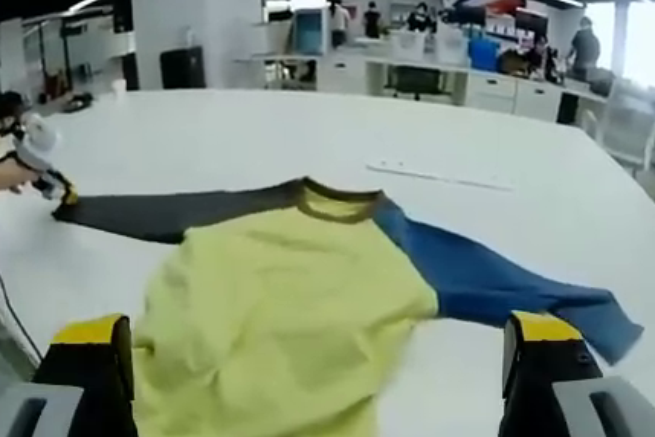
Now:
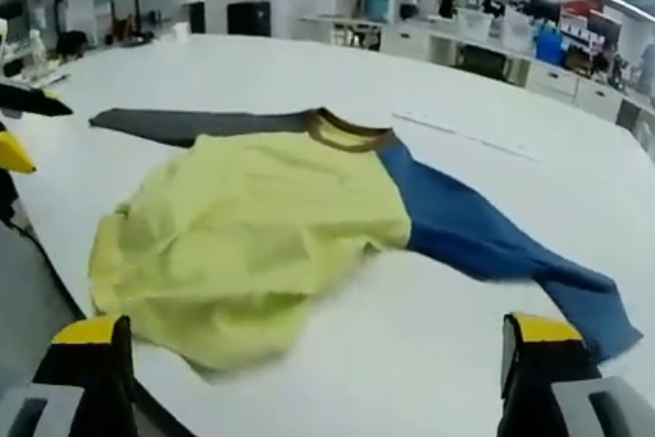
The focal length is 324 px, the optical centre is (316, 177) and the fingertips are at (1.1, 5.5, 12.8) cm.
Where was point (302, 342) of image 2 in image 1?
[381, 434]
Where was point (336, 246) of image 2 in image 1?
[383, 336]
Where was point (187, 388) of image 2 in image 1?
out of view
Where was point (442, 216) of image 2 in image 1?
[457, 277]
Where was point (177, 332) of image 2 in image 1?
out of view
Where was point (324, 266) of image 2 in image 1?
[379, 360]
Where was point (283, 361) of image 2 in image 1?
out of view
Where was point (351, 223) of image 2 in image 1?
[393, 313]
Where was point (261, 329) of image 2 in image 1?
out of view
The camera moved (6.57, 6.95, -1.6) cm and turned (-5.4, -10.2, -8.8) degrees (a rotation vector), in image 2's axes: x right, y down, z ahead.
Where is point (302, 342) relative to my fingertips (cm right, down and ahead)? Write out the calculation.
Same point in image 1: (381, 434)
Lens distortion: too large to triangulate
Depth ≈ 21.5 cm
Right of the camera ≈ -1.0 cm
Down from the camera ≈ 12.0 cm
From the fingertips = (right, down, depth) − fingertips = (-1.0, 12.0, 21.5) − (1.1, 5.5, 12.8) = (-2.1, 6.5, 8.7) cm
Would the fingertips close on that exact spot? no
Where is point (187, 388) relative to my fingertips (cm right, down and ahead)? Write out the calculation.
Same point in image 1: out of view, so can't triangulate
Depth ≈ 17.4 cm
Right of the camera ≈ -8.8 cm
Down from the camera ≈ 14.4 cm
From the fingertips = (right, down, depth) − fingertips = (-8.8, 14.4, 17.4) − (1.1, 5.5, 12.8) = (-9.9, 8.9, 4.6) cm
Would the fingertips close on that exact spot? no
